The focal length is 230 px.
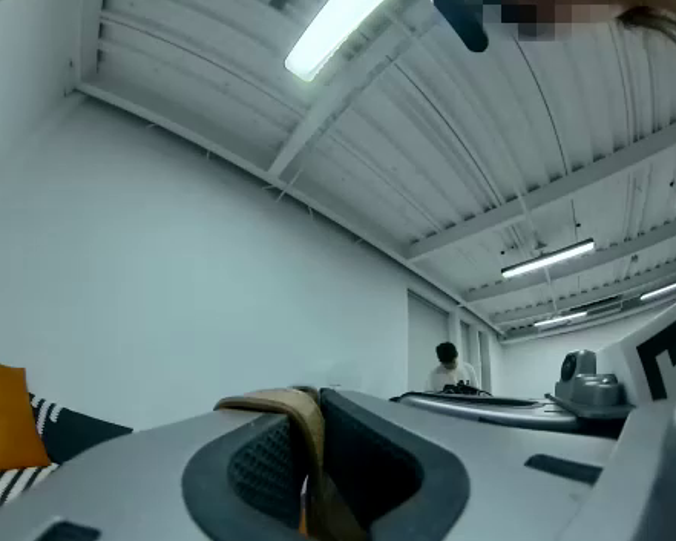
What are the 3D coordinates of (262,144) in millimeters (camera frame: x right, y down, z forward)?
(-659, -1144, 1889)

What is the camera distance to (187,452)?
0.05 m

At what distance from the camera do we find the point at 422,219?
8.504ft

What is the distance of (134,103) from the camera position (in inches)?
48.36

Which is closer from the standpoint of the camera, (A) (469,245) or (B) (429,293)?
(A) (469,245)

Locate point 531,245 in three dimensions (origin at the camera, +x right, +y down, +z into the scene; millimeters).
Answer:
(2641, -352, 2709)

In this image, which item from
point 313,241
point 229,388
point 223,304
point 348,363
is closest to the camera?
point 229,388

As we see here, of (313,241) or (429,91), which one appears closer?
(429,91)

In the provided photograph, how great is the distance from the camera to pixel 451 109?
1487 millimetres

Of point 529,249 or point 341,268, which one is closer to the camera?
point 341,268

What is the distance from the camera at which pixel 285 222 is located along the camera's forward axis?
84.70 inches

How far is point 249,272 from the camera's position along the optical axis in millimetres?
1751

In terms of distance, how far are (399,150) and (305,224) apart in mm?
1119

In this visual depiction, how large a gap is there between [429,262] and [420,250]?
0.58 m

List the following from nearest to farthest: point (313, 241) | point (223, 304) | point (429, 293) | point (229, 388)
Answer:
point (229, 388) → point (223, 304) → point (313, 241) → point (429, 293)

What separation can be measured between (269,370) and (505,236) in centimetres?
309.4

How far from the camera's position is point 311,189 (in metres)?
2.22

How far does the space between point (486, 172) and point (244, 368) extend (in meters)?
2.64

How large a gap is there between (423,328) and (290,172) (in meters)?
2.94

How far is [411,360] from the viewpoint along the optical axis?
302.2 centimetres

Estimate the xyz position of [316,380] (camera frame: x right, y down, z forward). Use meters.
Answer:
(-0.171, 0.932, 1.827)

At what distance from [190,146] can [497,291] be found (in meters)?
4.83

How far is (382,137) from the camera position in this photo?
178.1cm
